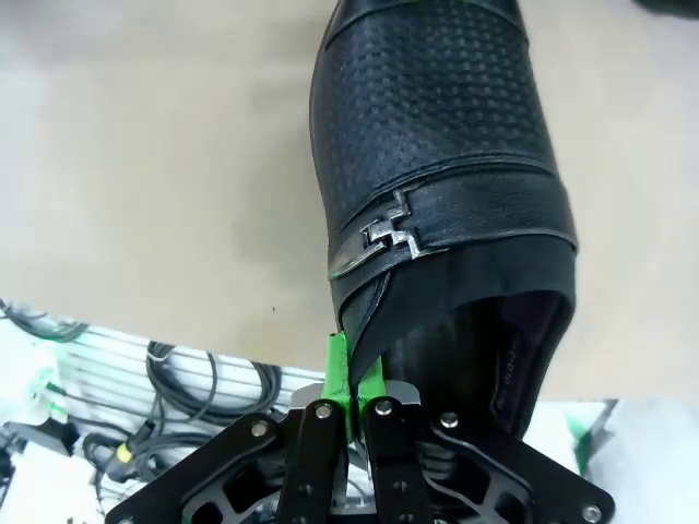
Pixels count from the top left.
straight-line distance point (588, 206) to the held shoe at pixel (437, 164) - 16.4 cm.
the held shoe at pixel (437, 164) camera depth - 11.1 cm.
point (163, 324) z-depth - 27.1 cm.
deeper object, point (506, 22) vs point (475, 453) - Point (506, 22).
point (588, 206) or point (544, 121) in front - Point (544, 121).
point (518, 228) to point (236, 67) dist - 16.9 cm.
deeper object, point (236, 67) vs point (518, 228) - Point (236, 67).
